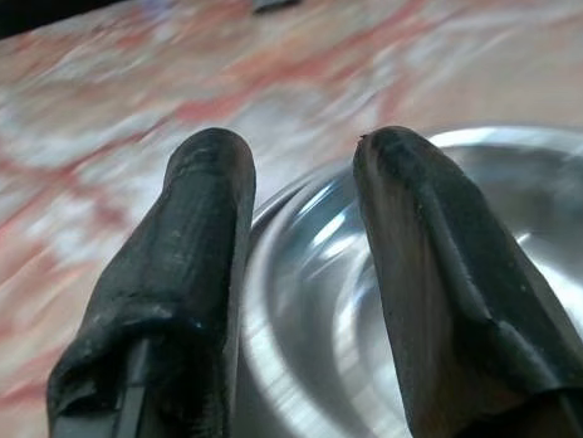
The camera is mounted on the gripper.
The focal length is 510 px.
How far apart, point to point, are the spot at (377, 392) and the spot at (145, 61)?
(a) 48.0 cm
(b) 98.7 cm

(a)

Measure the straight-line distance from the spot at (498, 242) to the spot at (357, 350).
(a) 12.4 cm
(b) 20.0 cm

(a)

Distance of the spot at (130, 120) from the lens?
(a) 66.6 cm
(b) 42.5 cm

(b)

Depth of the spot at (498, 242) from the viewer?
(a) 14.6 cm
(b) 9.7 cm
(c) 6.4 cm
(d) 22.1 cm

(c)

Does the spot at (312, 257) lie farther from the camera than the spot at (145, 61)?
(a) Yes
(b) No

(b)

